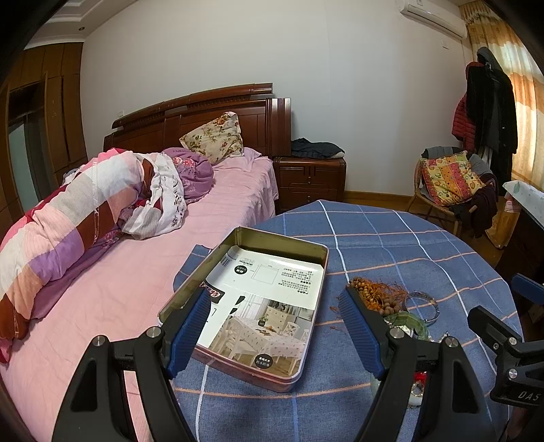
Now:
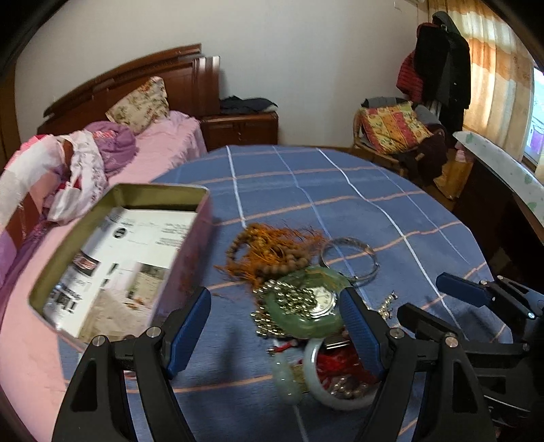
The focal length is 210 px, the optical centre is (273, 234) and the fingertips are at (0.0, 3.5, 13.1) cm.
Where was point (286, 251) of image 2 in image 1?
[384, 300]
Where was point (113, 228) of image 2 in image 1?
[233, 265]
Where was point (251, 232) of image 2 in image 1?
[358, 284]
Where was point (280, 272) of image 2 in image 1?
[382, 314]
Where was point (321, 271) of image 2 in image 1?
[407, 315]
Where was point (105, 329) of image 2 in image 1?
[237, 349]
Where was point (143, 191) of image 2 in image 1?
[260, 237]
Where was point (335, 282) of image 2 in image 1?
[417, 323]
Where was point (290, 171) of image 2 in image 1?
[376, 233]
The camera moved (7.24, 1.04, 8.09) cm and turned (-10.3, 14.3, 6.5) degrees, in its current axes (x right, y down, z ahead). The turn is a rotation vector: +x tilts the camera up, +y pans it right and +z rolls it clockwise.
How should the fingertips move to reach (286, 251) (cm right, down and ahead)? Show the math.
In image 1: (384, 300)
Lens distortion: too large to triangulate
Depth by eye ≈ 18.7 cm
Right of the camera = (x − centre x) × depth ÷ focal length = (286 − 273) × 18.7 ÷ 210 = 1.2 cm
Down from the camera = (y − centre y) × depth ÷ focal length = (251 − 234) × 18.7 ÷ 210 = 1.5 cm
From the fingertips = (right, down, depth) − fingertips = (1.2, 1.5, 18.7) − (0.0, 3.5, 13.1) = (1.2, -2.0, 5.6) cm
Is that point where the fingertips would close? no
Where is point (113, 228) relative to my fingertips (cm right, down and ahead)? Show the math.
In image 1: (233, 265)
Lens distortion: too large to triangulate
Depth by eye ≈ 21.4 cm
Right of the camera ≈ -20.8 cm
Down from the camera ≈ -0.8 cm
From the fingertips = (right, down, depth) − fingertips = (-20.8, -0.8, 21.4) − (0.0, 3.5, 13.1) = (-20.8, -4.3, 8.3) cm
Is that point where the fingertips would close? no
